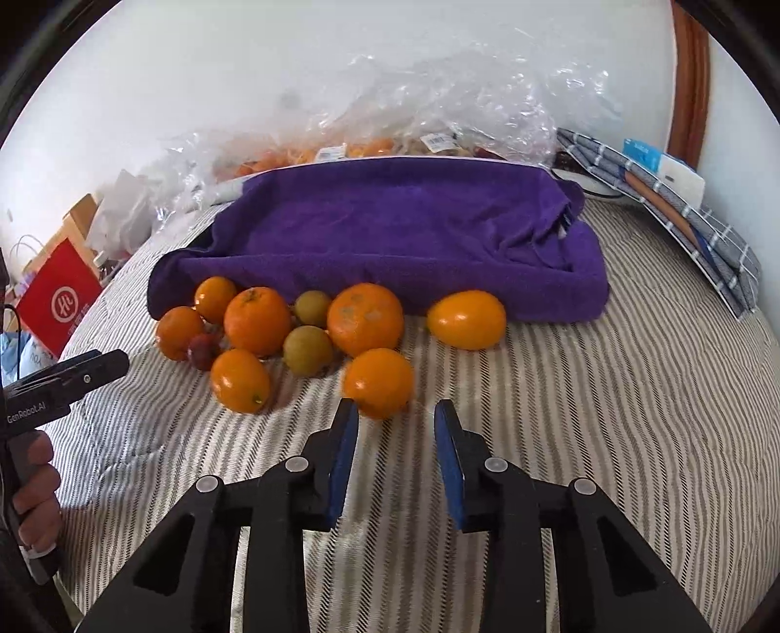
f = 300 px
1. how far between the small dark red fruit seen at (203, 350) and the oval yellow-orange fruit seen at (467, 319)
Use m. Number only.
0.16
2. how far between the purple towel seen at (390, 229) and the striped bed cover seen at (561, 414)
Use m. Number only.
0.19
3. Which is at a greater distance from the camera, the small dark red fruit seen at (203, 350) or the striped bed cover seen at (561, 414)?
small dark red fruit
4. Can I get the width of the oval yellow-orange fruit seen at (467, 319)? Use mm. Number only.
42
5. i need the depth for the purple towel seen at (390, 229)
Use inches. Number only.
10
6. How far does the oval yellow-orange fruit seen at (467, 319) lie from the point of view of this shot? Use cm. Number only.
15
